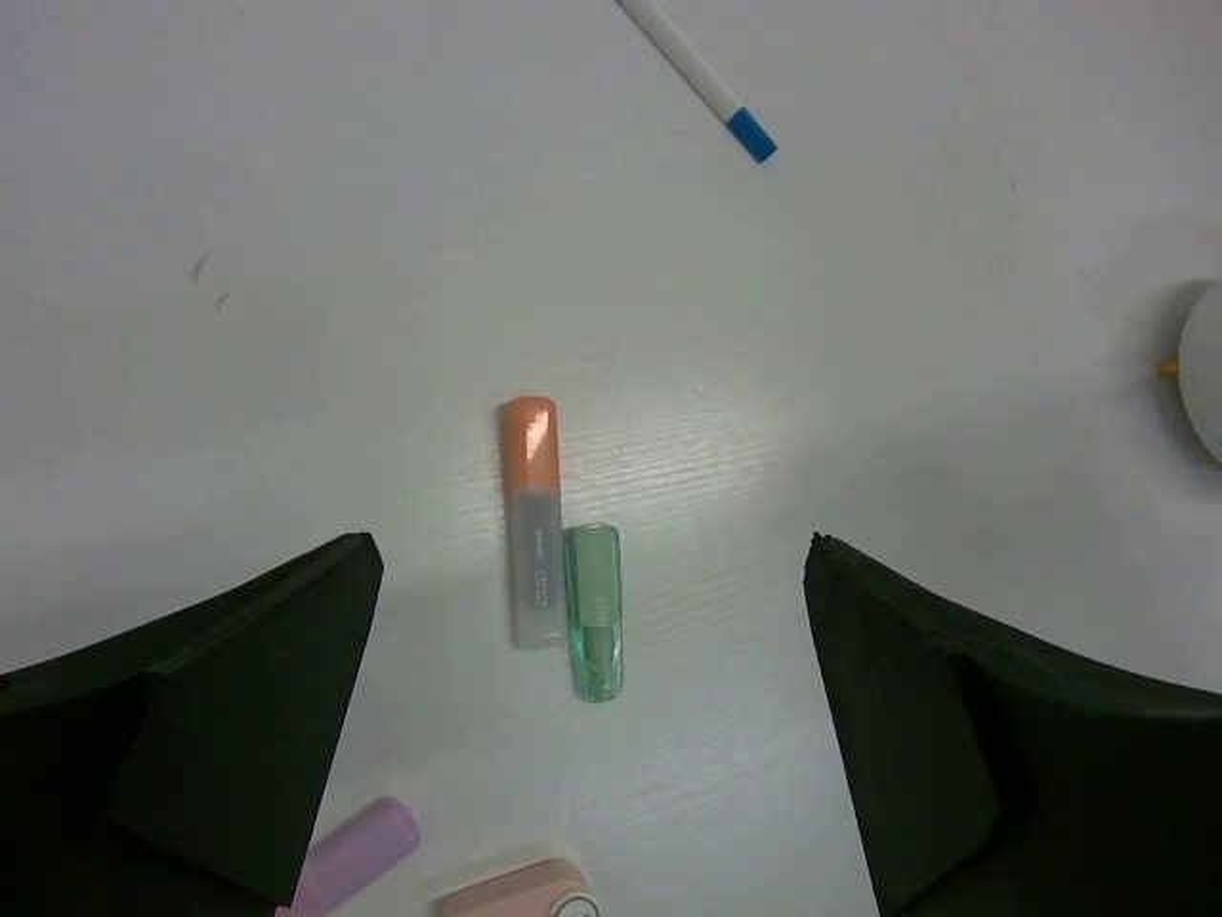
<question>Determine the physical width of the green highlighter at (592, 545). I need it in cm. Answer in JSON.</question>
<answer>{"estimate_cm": 2.6}</answer>
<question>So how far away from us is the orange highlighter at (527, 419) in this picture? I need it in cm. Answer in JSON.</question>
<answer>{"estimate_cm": 35.0}</answer>
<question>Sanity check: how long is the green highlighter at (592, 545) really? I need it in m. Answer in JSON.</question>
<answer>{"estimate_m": 0.084}</answer>
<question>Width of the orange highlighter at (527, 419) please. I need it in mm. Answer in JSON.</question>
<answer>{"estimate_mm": 25}</answer>
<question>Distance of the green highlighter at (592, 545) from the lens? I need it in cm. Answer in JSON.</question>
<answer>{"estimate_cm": 35.9}</answer>
